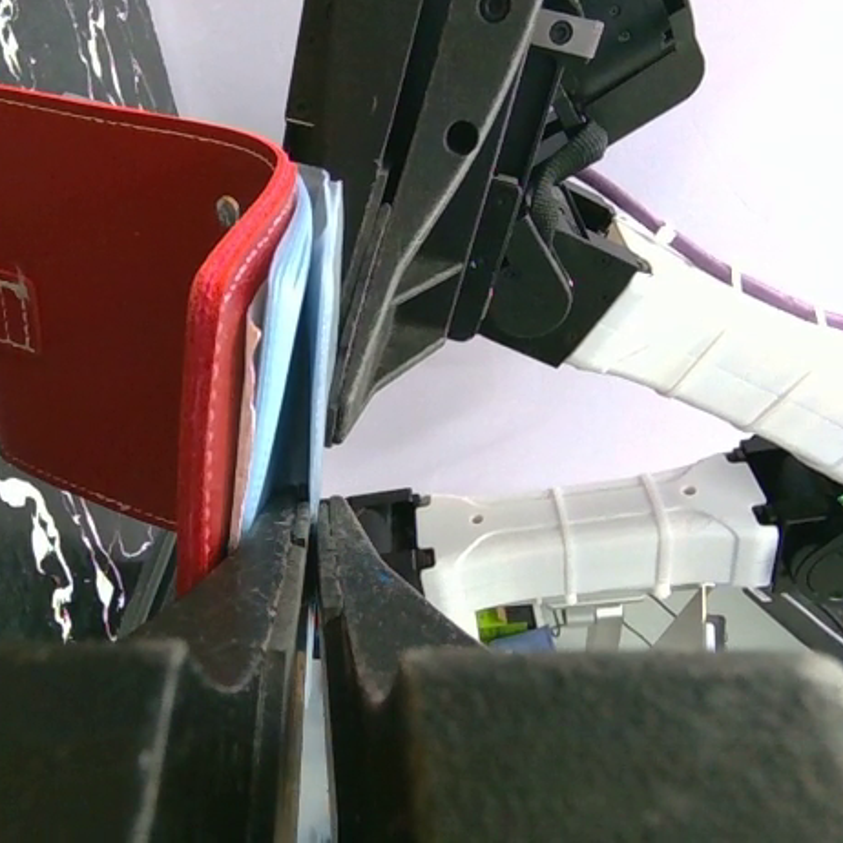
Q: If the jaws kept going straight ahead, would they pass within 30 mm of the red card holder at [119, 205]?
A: no
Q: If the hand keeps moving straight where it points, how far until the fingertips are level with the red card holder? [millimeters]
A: 49 mm
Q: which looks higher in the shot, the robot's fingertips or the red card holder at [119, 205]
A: the red card holder at [119, 205]
